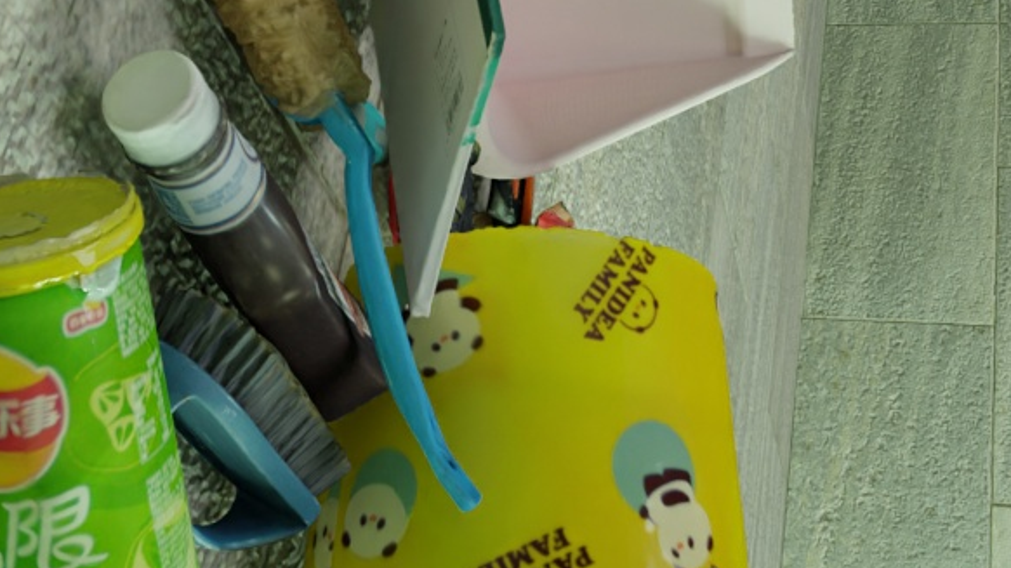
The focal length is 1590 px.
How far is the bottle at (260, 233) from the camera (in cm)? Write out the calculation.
Opposite edges: (128, 62), (363, 405)
True span: about 15.9 cm
Span in the image = sqrt((363 - 128)^2 + (405 - 62)^2) = 416 px
Distance from the camera = focal length * true span / span in the image = 1590 * 15.9 / 416 = 60.8 cm
